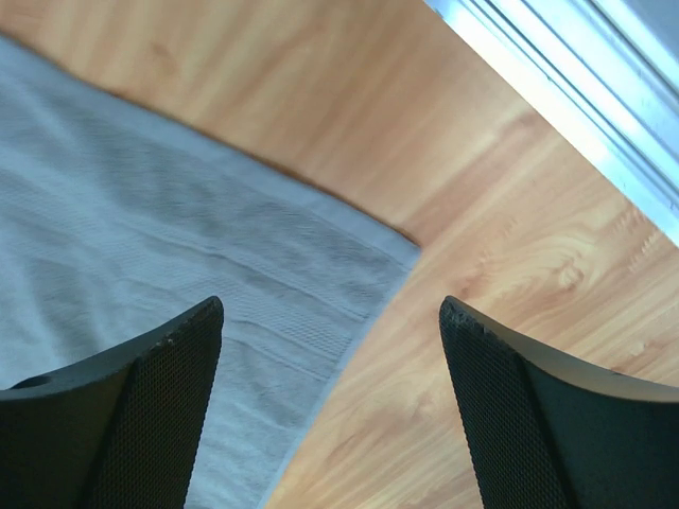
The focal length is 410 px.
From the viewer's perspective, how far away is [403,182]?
0.24 meters

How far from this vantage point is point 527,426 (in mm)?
84

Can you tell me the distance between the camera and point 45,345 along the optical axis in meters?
0.32

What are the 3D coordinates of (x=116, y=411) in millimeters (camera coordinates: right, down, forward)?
(-41, 30, 77)

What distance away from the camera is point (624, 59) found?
197mm

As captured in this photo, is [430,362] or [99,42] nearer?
[99,42]

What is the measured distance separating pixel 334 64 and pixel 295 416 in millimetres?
261

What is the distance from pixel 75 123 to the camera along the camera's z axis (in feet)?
0.79

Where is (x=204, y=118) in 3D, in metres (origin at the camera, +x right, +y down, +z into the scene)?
(-0.074, -0.077, 0.233)

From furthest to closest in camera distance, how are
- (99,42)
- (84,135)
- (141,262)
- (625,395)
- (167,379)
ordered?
(141,262), (84,135), (99,42), (167,379), (625,395)

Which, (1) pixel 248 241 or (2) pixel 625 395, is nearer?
(2) pixel 625 395

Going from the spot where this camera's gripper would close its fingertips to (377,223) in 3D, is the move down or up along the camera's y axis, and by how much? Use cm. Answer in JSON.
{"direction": "up", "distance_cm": 3.8}

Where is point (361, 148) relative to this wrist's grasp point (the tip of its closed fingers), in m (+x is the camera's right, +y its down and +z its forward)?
(0.016, -0.079, 0.082)

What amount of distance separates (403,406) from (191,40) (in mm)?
281

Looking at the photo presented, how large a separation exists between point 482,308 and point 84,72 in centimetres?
27.7

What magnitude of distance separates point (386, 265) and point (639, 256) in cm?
14.8

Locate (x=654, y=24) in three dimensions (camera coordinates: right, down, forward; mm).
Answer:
(147, -105, 188)

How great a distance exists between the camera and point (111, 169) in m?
0.25

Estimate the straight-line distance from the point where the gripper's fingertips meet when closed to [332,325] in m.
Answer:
0.14

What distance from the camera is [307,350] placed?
11.78 inches

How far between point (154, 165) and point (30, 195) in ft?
0.32

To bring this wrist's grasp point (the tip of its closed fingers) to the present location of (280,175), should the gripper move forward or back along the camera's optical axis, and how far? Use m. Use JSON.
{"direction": "forward", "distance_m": 0.094}

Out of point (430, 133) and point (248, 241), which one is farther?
point (248, 241)

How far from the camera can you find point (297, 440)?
344 mm

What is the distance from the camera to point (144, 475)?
88mm

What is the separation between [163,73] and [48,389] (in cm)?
20.3

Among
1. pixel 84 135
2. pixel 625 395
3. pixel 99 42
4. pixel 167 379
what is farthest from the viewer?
pixel 84 135
